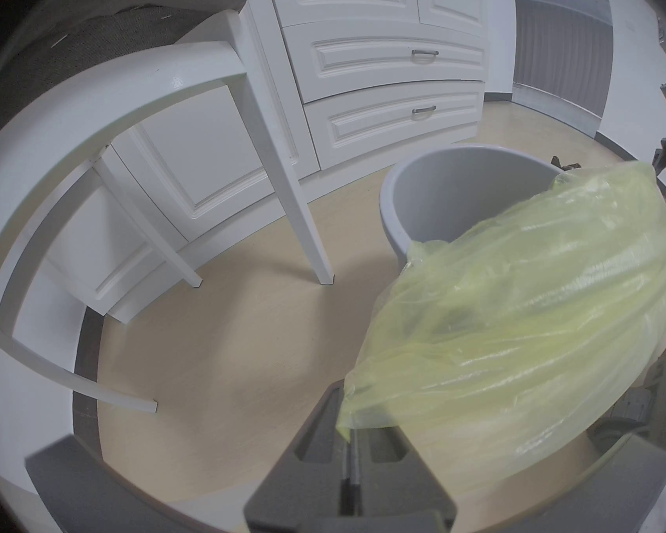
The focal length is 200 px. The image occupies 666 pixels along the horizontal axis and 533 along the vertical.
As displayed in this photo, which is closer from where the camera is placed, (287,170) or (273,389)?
(287,170)

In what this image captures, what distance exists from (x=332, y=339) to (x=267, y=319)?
139mm

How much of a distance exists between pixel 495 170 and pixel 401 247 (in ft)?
0.64

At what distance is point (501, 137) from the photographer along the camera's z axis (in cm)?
70.5

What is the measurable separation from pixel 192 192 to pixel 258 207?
0.17m

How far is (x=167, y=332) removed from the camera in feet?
1.39

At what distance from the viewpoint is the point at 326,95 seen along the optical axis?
0.40m

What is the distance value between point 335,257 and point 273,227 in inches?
9.24

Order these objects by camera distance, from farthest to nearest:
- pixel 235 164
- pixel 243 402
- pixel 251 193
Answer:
pixel 251 193 → pixel 235 164 → pixel 243 402

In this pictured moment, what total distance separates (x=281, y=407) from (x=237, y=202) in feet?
1.52

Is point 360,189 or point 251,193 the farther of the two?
point 360,189

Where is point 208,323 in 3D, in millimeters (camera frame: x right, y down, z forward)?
(-282, 123, 410)

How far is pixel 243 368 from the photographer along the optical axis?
1.072 feet

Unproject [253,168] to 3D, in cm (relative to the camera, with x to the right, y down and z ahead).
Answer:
(-19.3, -23.5, 45.0)

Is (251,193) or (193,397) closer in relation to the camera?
(193,397)

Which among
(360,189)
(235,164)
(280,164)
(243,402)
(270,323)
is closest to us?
(280,164)

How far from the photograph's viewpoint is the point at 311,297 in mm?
389

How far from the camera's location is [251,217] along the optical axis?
536mm

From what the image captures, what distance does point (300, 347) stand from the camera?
330 millimetres

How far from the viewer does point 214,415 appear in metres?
0.28

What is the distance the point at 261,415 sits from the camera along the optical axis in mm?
270

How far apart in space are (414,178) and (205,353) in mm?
471

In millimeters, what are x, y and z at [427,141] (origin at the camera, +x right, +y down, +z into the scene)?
(339, -464, 636)
